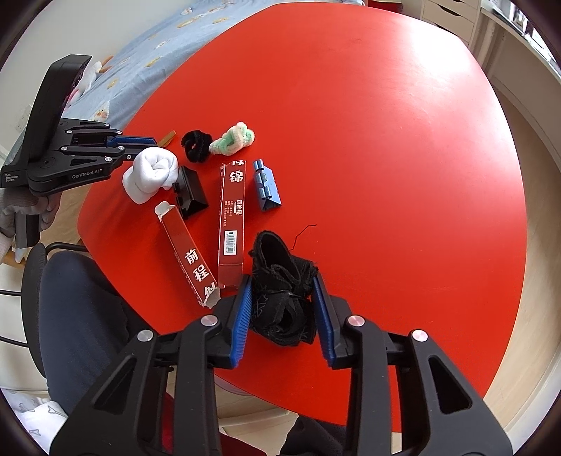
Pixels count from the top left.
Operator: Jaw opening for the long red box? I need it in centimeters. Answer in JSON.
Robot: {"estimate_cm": 1.7}
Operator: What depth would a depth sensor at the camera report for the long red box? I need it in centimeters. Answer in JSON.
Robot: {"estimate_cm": 14.1}
